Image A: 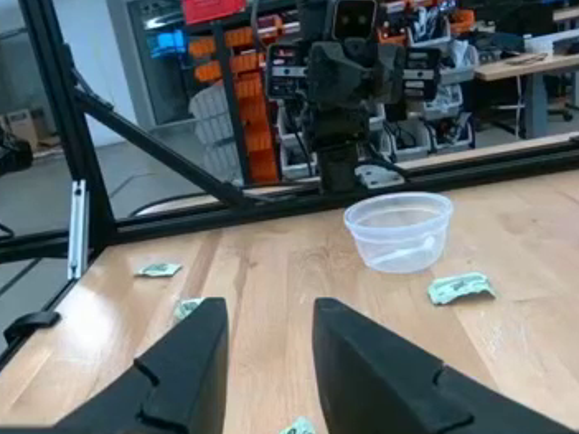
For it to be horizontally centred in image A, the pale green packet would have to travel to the left.
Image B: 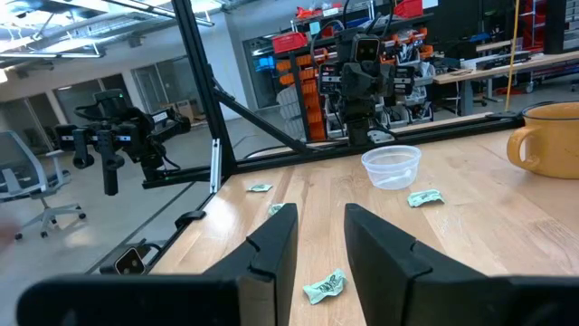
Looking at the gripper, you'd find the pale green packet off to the right in this shot.
